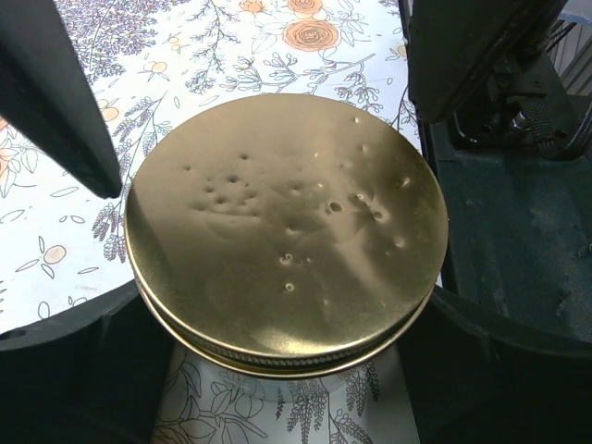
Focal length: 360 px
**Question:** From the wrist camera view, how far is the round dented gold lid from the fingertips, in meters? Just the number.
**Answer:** 0.061

